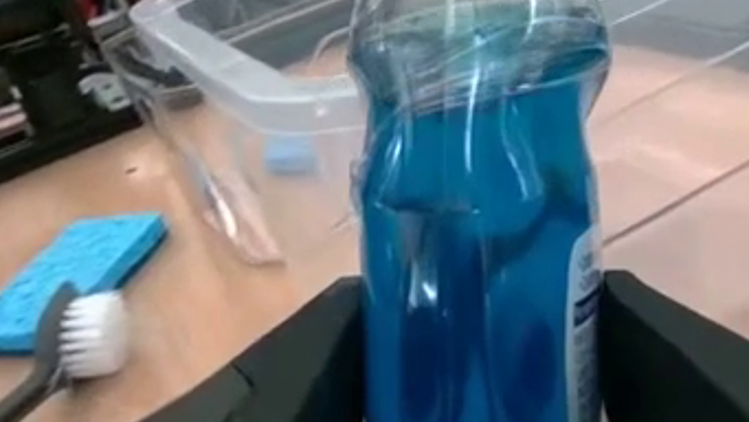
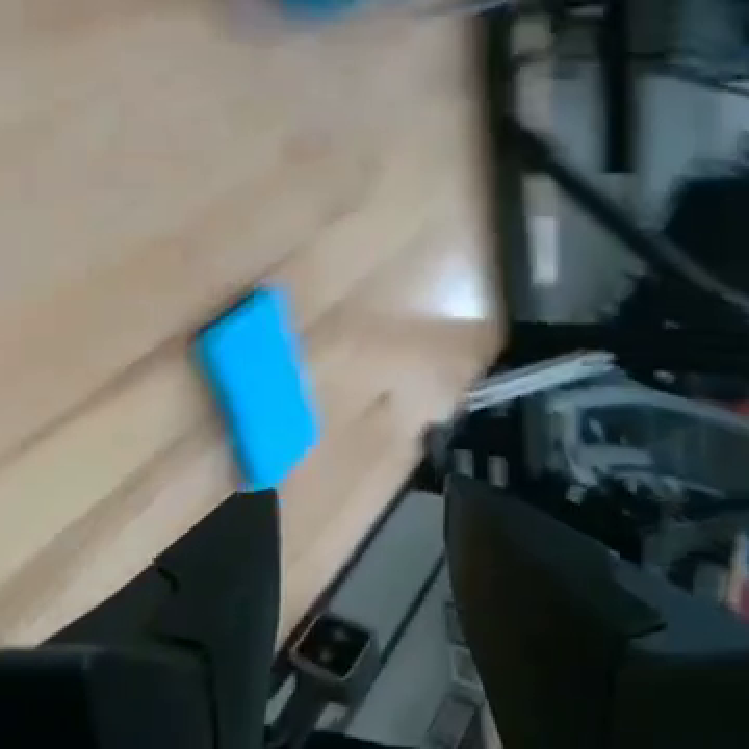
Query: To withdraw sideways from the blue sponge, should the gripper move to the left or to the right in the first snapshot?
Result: Right
